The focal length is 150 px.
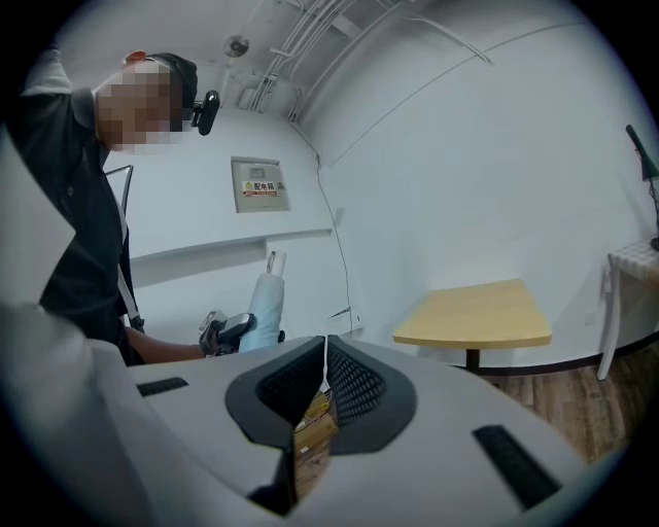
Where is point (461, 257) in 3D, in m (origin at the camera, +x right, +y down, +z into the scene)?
(0.834, -0.036, 0.816)

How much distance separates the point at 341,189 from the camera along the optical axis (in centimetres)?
145.6

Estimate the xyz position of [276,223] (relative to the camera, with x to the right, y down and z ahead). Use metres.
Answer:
(-0.430, -0.318, 1.186)

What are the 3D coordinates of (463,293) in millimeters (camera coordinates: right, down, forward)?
(780, 177, 737)

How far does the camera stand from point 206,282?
0.930 metres

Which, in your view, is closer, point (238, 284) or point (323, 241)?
point (238, 284)

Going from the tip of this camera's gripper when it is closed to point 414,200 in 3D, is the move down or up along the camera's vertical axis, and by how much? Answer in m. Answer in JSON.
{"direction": "up", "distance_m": 0.501}

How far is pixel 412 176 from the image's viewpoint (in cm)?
94.2

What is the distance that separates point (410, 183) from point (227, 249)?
56.30 inches

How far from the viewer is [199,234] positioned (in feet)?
2.790

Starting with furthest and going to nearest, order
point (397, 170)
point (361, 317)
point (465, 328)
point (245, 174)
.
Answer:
point (361, 317)
point (245, 174)
point (397, 170)
point (465, 328)

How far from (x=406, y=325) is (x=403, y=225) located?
73.5cm

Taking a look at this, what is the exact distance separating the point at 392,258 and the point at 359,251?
1.114ft

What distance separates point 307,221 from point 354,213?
444 mm

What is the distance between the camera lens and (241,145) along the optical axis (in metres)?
1.107

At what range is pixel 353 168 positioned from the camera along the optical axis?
4.225ft

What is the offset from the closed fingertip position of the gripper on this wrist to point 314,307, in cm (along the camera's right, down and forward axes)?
(-12.6, 31.7, 117.8)

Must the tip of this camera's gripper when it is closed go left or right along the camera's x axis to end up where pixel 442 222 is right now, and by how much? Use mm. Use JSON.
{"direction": "right", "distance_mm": 737}

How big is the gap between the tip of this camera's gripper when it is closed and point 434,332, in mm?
636

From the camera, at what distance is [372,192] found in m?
1.219

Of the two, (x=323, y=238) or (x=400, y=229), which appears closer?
(x=400, y=229)

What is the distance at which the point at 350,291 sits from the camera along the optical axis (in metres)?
1.489

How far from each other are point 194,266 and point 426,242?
5.401ft

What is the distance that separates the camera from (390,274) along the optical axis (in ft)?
4.094

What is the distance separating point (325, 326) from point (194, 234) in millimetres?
1239

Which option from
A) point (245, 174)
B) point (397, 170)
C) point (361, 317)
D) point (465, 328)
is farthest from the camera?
point (361, 317)

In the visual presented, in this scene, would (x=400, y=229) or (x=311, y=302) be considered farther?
(x=311, y=302)
